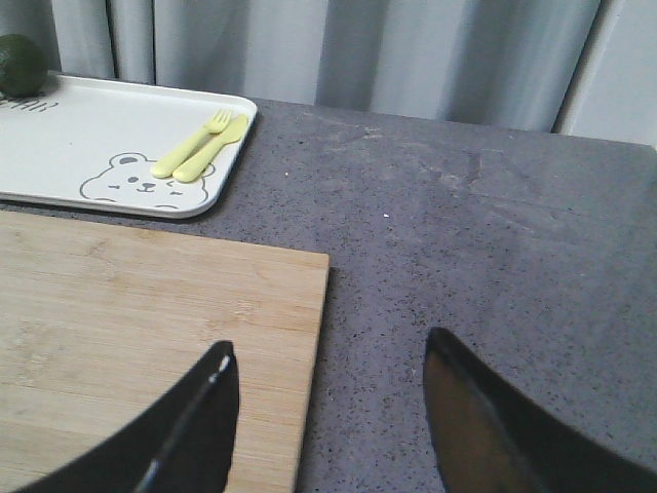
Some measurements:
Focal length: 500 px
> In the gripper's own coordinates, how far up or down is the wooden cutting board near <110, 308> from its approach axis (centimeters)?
Go 9.2 centimeters down.
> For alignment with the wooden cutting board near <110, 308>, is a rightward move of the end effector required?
No.
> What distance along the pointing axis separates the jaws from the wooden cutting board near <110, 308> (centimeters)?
Looks like 19.7 centimeters.
